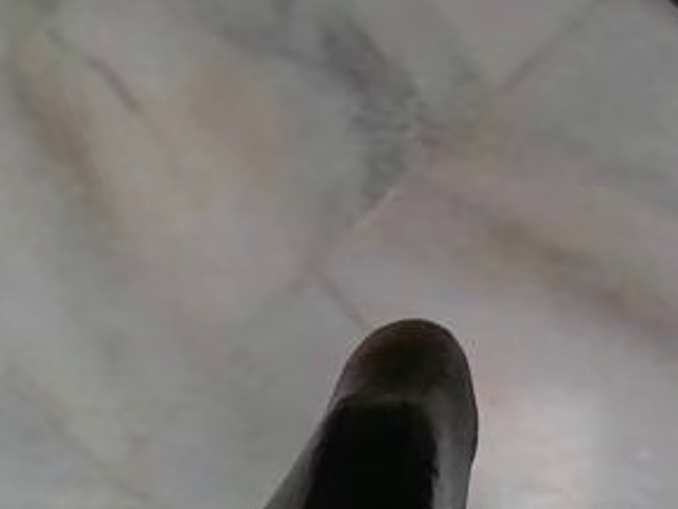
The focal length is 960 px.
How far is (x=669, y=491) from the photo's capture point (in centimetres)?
63.8

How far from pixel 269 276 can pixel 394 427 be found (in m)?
0.62

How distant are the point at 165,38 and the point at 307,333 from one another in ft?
0.82

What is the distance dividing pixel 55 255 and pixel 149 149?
0.10 metres

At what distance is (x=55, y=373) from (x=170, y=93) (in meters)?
0.22

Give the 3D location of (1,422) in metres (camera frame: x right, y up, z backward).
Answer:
(-0.228, -0.116, -0.688)

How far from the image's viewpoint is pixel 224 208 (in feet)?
2.32

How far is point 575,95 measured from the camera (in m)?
0.70

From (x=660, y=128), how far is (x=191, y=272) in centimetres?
36.1

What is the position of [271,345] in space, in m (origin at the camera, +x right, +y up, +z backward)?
(-0.047, -0.064, -0.682)

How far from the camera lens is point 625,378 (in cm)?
65.7

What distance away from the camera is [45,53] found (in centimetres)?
75.4

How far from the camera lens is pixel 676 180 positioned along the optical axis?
0.68 meters

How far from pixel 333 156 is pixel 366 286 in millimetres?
100

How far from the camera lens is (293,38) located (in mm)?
735

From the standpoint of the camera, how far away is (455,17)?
726mm

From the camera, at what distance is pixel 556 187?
0.69m

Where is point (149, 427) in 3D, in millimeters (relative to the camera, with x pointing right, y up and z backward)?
(-129, -119, -677)
